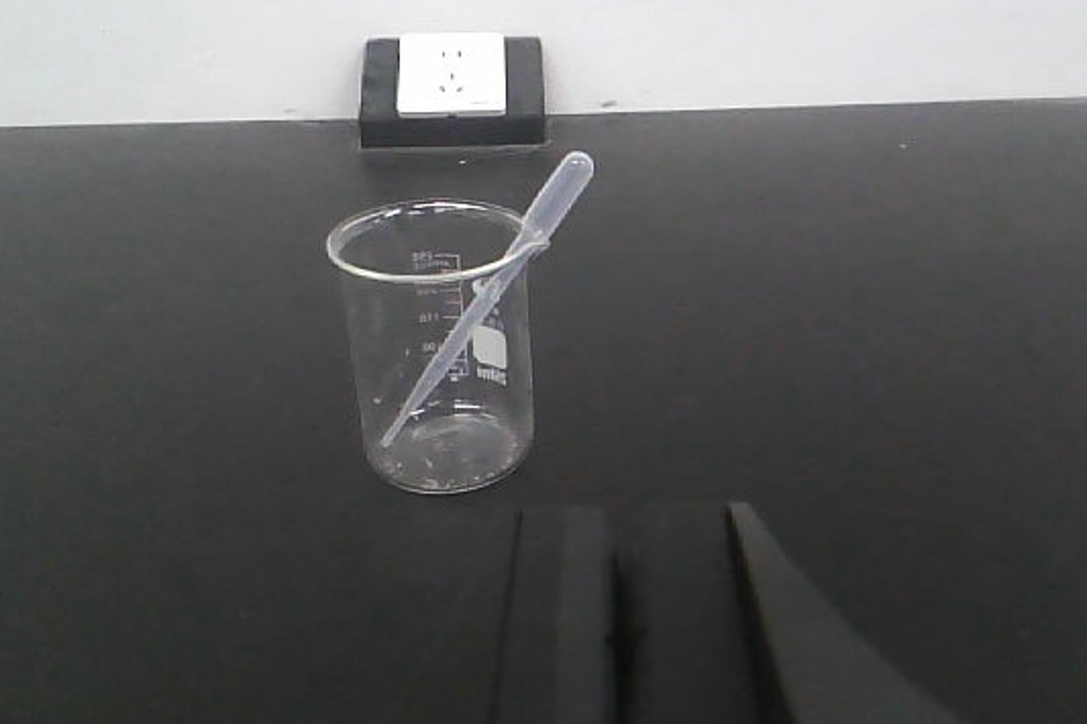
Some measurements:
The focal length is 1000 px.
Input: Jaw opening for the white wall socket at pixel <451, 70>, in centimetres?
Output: 8.5 centimetres
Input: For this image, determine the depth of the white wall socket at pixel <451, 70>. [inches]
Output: 32.7 inches
